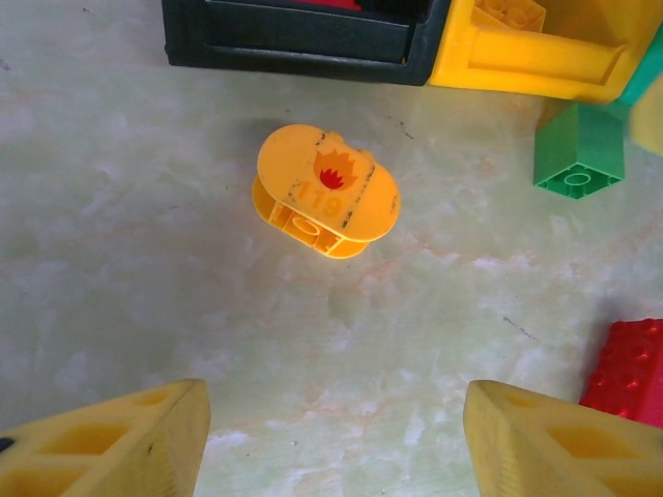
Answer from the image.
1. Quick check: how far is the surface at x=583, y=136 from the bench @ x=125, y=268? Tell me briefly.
Around 23.5 centimeters, point to point.
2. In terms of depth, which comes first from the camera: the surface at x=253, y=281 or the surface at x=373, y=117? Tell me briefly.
Closer: the surface at x=253, y=281
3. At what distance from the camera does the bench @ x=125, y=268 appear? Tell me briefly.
16.8 centimeters or so.
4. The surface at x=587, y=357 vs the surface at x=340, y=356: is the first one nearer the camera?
No
